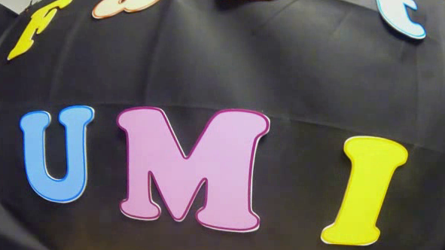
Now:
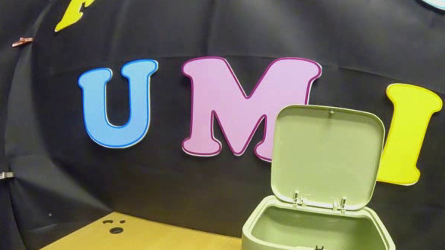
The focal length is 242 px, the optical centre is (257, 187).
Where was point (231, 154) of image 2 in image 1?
[171, 219]
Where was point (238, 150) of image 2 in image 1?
[178, 215]
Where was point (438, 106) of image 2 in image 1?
[402, 158]
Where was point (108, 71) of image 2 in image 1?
[47, 116]
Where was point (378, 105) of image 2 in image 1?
[334, 163]
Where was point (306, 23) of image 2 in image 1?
[256, 65]
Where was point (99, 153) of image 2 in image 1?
[41, 203]
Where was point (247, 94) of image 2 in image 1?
[186, 153]
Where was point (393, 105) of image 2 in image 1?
[351, 163]
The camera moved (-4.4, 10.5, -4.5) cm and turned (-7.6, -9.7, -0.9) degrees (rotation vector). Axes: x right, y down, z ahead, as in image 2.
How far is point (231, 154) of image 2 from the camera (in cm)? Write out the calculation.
Same point in image 1: (171, 219)
Lens distortion: too large to triangulate
Depth by eye ≈ 63.6 cm
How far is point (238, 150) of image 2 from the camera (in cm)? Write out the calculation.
Same point in image 1: (178, 215)
Lens distortion: too large to triangulate
Depth by eye ≈ 62.4 cm
